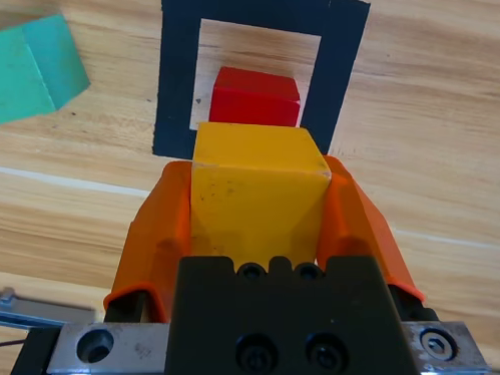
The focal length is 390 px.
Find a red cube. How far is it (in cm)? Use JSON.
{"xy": [256, 97], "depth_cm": 17.5}
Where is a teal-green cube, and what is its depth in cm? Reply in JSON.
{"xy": [16, 67], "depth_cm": 17.5}
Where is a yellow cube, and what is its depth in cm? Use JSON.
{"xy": [258, 191], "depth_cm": 12.3}
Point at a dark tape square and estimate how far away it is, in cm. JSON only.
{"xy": [178, 59], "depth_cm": 21.0}
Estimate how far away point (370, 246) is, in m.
0.10
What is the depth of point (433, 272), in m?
0.26
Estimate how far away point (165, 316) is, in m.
0.09
